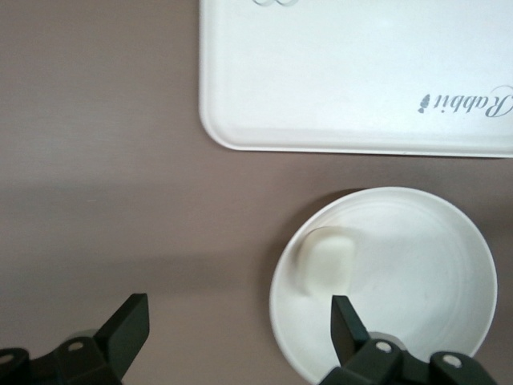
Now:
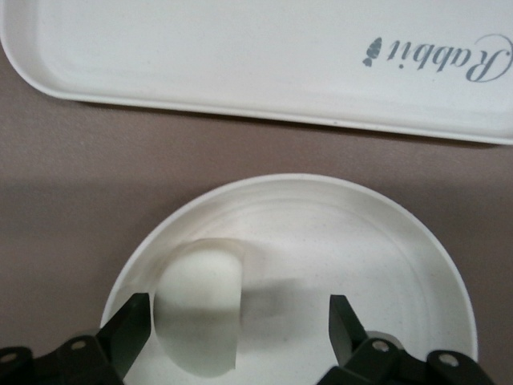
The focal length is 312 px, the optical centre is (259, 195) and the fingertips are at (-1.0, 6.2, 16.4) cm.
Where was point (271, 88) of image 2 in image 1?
[361, 132]
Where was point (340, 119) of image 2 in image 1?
[406, 150]
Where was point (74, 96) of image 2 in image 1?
[243, 148]
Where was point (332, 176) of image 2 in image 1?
[404, 187]
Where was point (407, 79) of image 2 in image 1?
[447, 119]
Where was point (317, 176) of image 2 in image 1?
[395, 187]
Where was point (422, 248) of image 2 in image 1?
[460, 225]
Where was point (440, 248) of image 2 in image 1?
[472, 225]
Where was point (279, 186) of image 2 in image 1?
[372, 194]
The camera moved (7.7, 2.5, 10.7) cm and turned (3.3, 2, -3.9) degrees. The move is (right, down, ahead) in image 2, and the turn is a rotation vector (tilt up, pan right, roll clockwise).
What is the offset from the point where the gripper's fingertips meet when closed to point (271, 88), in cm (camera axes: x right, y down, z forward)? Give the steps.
Match in image 1: (361, 132)
Lens distortion: small
Without the rotation = (361, 132) rotated by (-3.3, -2, 3.9) degrees = (352, 158)
Shift in x = 352 - 271 = 81 px
Pixels from centre = 352 - 259 = 93 px
Depth = (focal length * move right - pixels from centre * move ahead) / shift = (312 * 7.7 - 93 * 10.7) / 81 = (2402.4 - 995.1) / 81 = 1407.3 / 81 = 17.4 cm
Right of the camera = (x - centre x) * depth / focal length = (271 - 259) * 17.4 / 312 = 0.7 cm
Down from the camera = (y - centre y) * depth / focal length = (88 - 195) * 17.4 / 312 = -6.0 cm
Offset = (right, down, depth) - fingertips = (0.7, -6.0, 17.4) - (-1.0, 6.2, 16.4) = (1.7, -12.2, 1.0) cm
Would closing now pinch that exact spot? no
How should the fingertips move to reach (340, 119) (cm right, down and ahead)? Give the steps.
Match in image 1: (406, 150)
Lens distortion: small
Without the rotation = (406, 150) rotated by (-3.3, -2, 3.9) degrees = (394, 178)
Shift in y = 178 - 119 = 59 px
Pixels from centre = 178 - 195 = -17 px
Depth = (focal length * move down - pixels from centre * move ahead) / shift = (312 * 2.5 - (-17) * 10.7) / 59 = (780 - (-181.9)) / 59 = 961.9 / 59 = 16.3 cm
Right of the camera = (x - centre x) * depth / focal length = (340 - 259) * 16.3 / 312 = 4.2 cm
Down from the camera = (y - centre y) * depth / focal length = (119 - 195) * 16.3 / 312 = -4.0 cm
Offset = (right, down, depth) - fingertips = (4.2, -4.0, 16.3) - (-1.0, 6.2, 16.4) = (5.2, -10.2, -0.1) cm
Would closing now pinch that exact spot? no
